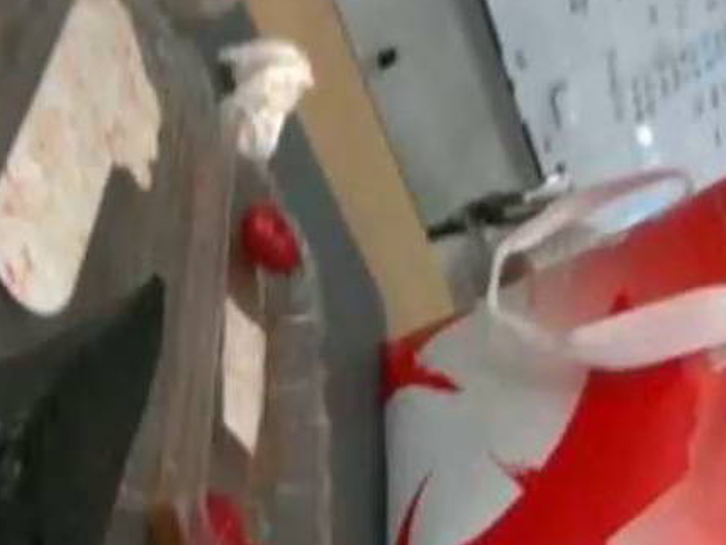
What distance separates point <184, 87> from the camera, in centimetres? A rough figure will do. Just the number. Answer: 41
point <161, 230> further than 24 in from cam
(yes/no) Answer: no
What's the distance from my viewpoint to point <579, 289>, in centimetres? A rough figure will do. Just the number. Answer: 50
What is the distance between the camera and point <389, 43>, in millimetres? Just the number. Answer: 3712
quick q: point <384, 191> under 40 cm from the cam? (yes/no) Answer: no
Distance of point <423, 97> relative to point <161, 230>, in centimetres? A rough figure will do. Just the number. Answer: 356
